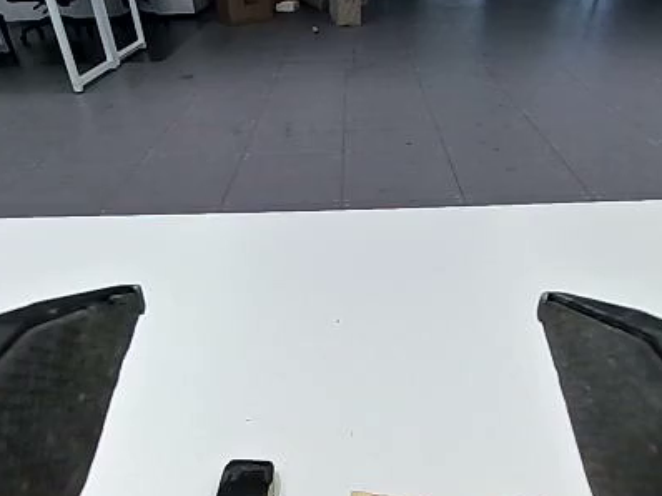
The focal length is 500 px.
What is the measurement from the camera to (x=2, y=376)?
6.2 cm

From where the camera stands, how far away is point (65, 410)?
0.242ft

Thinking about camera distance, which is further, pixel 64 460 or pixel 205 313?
pixel 205 313

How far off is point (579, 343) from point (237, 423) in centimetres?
24.1

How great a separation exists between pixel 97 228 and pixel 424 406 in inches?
13.57

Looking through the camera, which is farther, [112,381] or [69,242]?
[69,242]

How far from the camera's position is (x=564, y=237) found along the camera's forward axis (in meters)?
0.417

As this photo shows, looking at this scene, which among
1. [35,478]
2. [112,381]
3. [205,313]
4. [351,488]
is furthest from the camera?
[205,313]

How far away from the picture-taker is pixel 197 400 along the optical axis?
30.1cm

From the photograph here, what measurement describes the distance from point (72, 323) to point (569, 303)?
80 millimetres

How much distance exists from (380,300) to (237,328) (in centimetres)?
10.4

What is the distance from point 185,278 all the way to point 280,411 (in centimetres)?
15.8

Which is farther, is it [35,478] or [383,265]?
[383,265]

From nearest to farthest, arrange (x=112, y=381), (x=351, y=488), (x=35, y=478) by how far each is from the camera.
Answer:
1. (x=35, y=478)
2. (x=112, y=381)
3. (x=351, y=488)

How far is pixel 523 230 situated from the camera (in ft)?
1.413

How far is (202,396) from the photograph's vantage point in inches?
11.88

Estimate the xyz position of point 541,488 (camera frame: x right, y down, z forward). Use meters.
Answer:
(0.105, 0.119, 0.239)

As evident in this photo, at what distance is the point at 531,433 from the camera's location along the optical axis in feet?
0.870

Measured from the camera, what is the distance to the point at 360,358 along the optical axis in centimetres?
31.9

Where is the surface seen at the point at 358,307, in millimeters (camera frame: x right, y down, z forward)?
(20, 43, 360)

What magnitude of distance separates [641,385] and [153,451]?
268mm

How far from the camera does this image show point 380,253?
1.359ft

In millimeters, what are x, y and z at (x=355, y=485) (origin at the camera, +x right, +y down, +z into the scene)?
(12, 120, 247)
